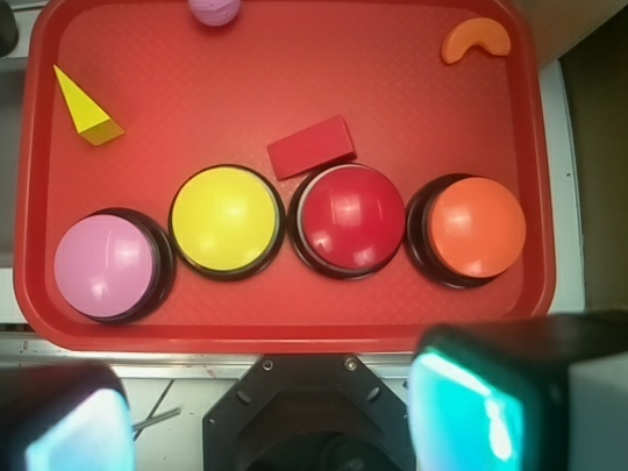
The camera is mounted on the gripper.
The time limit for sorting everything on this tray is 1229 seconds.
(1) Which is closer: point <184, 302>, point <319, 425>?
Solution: Point <319, 425>.
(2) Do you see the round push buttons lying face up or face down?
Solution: They are lying face up, with their domed tops showing.
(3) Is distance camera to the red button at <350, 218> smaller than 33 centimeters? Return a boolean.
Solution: True
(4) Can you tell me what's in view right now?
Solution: I see a red tray holding four round push buttons in different colours, along with a few small blocks and a little ball.
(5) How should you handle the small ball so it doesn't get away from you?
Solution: I should close my fingers around its middle gently and evenly so it doesn't roll or slip out.
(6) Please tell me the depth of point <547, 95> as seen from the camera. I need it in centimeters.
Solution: 33.5 centimeters.
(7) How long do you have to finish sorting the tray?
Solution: 1229 seconds
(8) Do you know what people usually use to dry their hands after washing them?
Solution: A towel
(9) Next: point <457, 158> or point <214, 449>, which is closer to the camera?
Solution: Point <214, 449>.
